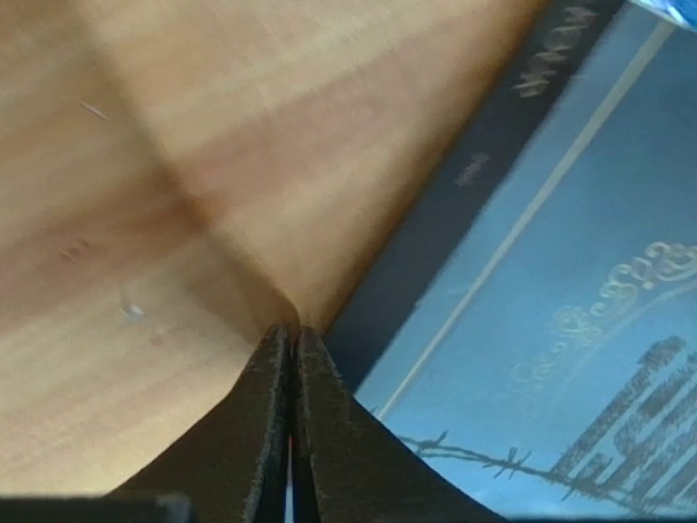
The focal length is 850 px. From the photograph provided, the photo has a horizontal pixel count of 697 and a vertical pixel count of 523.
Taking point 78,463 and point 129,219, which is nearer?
point 129,219

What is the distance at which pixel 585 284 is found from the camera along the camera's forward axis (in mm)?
144

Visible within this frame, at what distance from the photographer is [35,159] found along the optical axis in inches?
4.48

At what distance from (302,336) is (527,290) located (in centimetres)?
3.8

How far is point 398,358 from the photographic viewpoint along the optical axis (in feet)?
0.470

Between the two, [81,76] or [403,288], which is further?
[403,288]

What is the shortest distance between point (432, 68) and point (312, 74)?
19 mm

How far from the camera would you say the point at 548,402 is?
15.7 cm

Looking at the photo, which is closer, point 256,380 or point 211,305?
point 256,380

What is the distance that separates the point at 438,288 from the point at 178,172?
0.046 metres

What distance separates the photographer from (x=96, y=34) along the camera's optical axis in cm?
10.7

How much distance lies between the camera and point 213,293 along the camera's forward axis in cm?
13.9

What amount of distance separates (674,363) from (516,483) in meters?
0.037

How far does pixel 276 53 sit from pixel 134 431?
0.245ft

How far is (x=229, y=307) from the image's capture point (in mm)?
142

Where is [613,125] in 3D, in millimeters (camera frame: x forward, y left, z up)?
(129, -39, 21)

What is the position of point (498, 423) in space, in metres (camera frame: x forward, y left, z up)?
(0.157, -0.027, -0.029)

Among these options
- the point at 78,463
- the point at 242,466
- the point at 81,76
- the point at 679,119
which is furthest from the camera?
the point at 78,463

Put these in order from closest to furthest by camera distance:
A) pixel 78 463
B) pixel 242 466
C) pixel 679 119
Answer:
pixel 242 466 → pixel 679 119 → pixel 78 463

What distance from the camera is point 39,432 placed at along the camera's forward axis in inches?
5.67

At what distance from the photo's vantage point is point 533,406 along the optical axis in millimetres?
156

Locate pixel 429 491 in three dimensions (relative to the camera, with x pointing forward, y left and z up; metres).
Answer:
(0.083, -0.008, -0.022)

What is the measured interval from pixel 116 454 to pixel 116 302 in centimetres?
3.6
